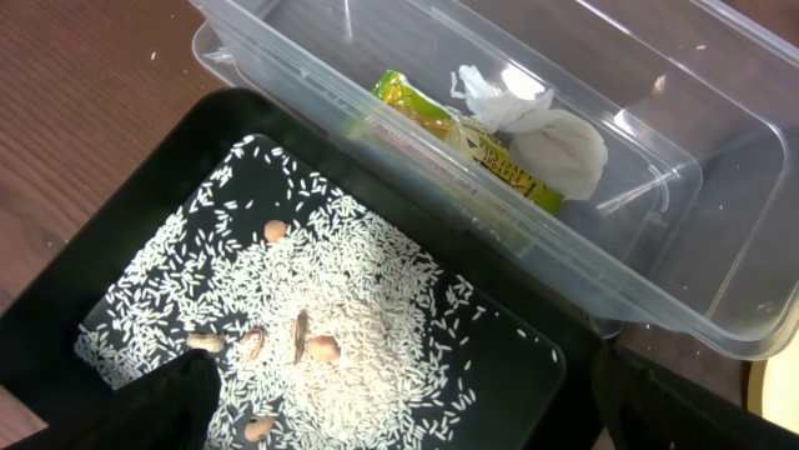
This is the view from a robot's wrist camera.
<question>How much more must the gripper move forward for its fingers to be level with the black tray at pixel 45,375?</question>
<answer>0.082 m forward.</answer>
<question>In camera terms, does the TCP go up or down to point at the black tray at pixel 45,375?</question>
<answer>Go down.</answer>
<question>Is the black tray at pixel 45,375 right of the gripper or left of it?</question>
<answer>Should be left.</answer>
